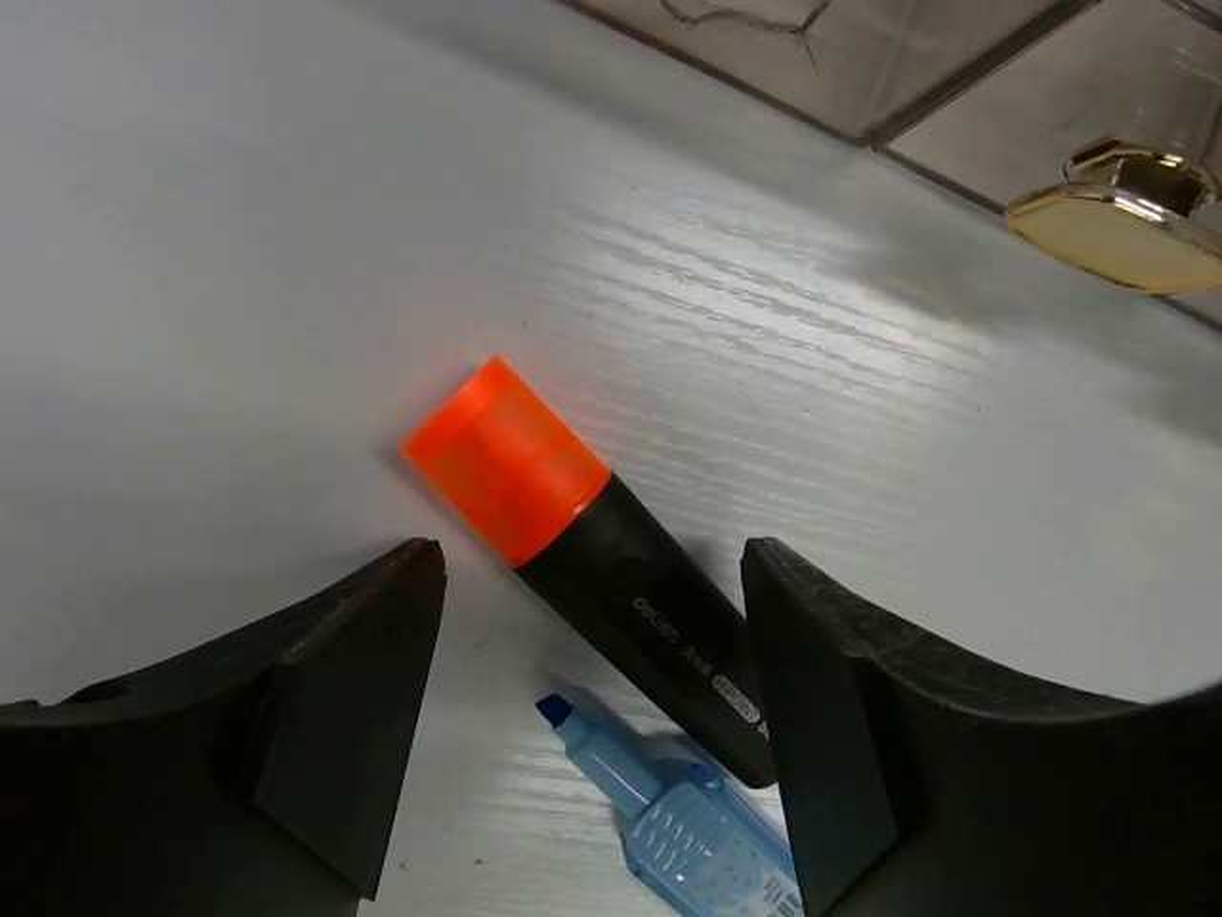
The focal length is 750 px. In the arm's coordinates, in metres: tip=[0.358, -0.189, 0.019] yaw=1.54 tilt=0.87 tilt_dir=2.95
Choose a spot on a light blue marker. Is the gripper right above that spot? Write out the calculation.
Light blue marker: at (688, 841)
Spot straight below the gripper: (586, 551)
Gap right in the picture: about 0.020 m
Gap up in the picture: about -0.060 m
Picture right, in the arm's axes = (cos(yaw), sin(yaw)) = (cos(1.54), sin(1.54)) = (0.031, 1.000)
Picture up, in the arm's axes = (-sin(yaw), cos(yaw)) = (-1.000, 0.031)
Move = gap right * picture right + gap up * picture up = 0.020 * (0.031, 1.000) + (-0.060) * (-1.000, 0.031) = (0.061, 0.018) m
Target = tip + move = (0.358, -0.189) + (0.061, 0.018) = (0.419, -0.171) m
Distance to move = sqrt(0.061^2 + 0.018^2) = 0.064 m
Lined up (within 0.02 m)? 0.064 >= 0.02, so no
